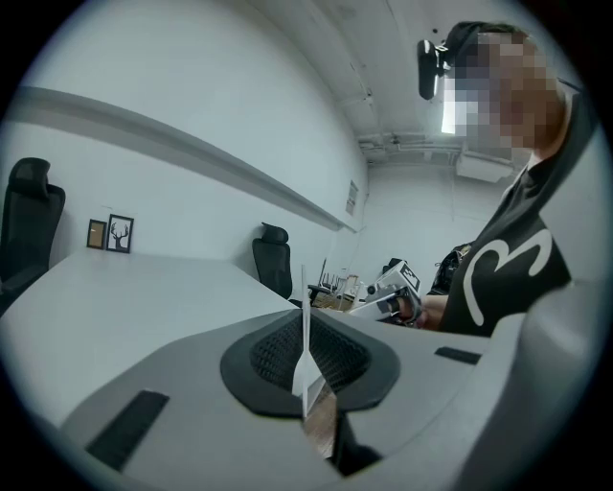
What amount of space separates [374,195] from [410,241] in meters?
1.110

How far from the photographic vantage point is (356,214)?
98.29 inches

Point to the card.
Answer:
(306,338)

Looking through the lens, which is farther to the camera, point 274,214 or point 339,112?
point 339,112

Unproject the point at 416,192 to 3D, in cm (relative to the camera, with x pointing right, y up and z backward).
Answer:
(201.4, 93.2, -217.6)

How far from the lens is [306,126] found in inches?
46.39

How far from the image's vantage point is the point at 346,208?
210.6 cm

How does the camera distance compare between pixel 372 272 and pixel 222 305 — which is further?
pixel 372 272

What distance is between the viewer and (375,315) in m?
0.177

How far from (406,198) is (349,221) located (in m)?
1.225

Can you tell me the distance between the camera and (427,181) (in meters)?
2.059

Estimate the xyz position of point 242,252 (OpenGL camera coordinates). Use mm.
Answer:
(-502, -74, -1109)

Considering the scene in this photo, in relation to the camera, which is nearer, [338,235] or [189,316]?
[189,316]

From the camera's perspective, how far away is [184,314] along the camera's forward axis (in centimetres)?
33.3

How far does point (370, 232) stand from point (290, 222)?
1.787 meters

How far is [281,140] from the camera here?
3.288ft

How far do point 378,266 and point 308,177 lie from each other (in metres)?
1.983

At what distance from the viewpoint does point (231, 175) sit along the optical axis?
0.905 meters
